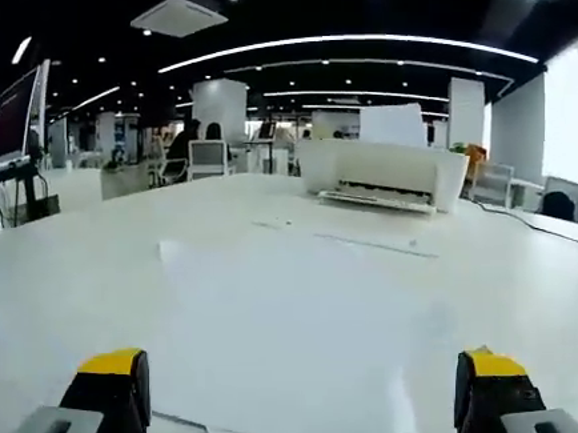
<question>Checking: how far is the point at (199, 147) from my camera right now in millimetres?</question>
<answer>Approximately 2978 mm</answer>
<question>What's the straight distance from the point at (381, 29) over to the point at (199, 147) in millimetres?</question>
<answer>Approximately 3056 mm</answer>
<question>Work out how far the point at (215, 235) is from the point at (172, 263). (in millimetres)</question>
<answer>Approximately 106 mm</answer>
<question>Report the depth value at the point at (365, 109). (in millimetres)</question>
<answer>Approximately 903 mm</answer>
